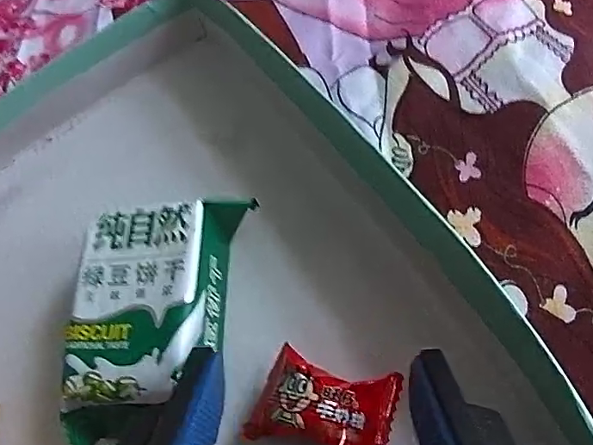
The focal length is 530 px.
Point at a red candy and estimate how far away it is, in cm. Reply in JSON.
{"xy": [323, 407], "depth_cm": 13.1}
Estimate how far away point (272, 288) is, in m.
0.164
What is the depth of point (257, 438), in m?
0.139
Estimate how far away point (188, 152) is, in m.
0.198
